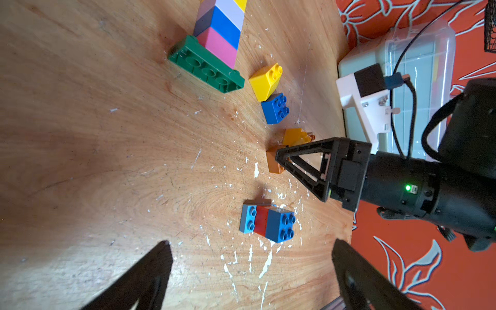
how far do I still have to push forward to be even with the blue-and-red assembly @ (x=268, y=222)
(1) 166 mm
(2) 84 mm
-> (2)
is it lined up with the blue-and-red assembly @ (x=268, y=222) within 34 mm or not
(1) No
(2) Yes
-> (1)
